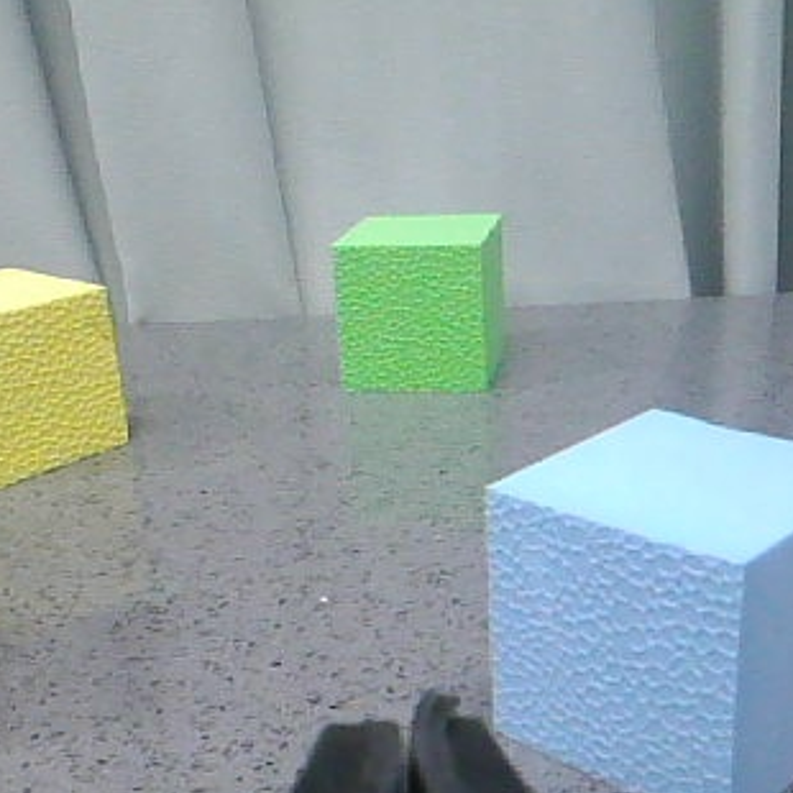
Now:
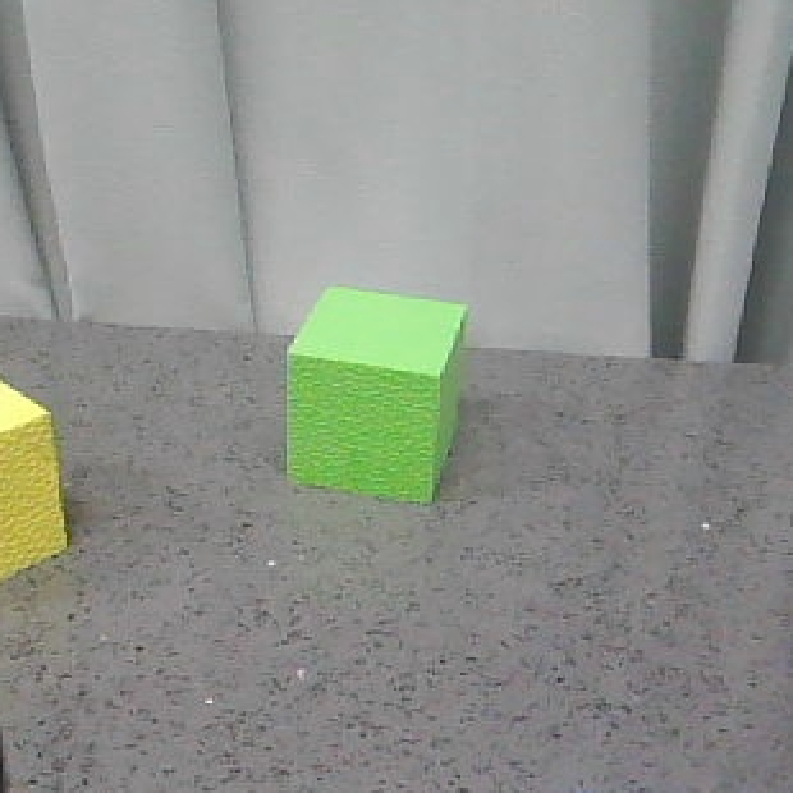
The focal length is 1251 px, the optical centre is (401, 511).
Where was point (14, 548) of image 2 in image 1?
[77, 430]
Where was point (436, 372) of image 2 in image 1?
[476, 242]
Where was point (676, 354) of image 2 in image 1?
[717, 292]
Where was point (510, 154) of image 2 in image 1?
[529, 104]
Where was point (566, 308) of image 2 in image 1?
[602, 256]
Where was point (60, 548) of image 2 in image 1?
[122, 440]
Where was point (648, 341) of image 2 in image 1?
[687, 285]
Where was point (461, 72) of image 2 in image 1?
[475, 30]
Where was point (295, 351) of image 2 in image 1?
[338, 250]
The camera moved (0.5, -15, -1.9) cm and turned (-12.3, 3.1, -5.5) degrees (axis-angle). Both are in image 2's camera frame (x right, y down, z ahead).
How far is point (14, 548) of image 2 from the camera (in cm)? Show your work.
Same point in image 1: (77, 430)
Lens distortion: small
Without the rotation = (77, 430) rotated by (12.3, -3.1, 5.5) degrees = (12, 112)
Disparity in y = 112 - 548 = -436 px
Pixels from centre = 112 - 511 = -399 px
Depth = (focal length * move down - pixels from centre * move ahead) / disparity = (1251 * (-15) - (-399) * (-1.9)) / (-436) = (-18765 - 758.1) / (-436) = -19523.1 / (-436) = 44.8 cm
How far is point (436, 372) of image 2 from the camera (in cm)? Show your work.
Same point in image 1: (476, 242)
Lens distortion: small
Without the rotation = (476, 242) rotated by (12.3, -3.1, 5.5) degrees = (452, -50)
Disparity in y = -50 - 372 = -422 px
Pixels from centre = -50 - 511 = -561 px
Depth = (focal length * move down - pixels from centre * move ahead) / disparity = (1251 * (-15) - (-561) * (-1.9)) / (-422) = (-18765 - 1065.9) / (-422) = -19830.9 / (-422) = 47.0 cm
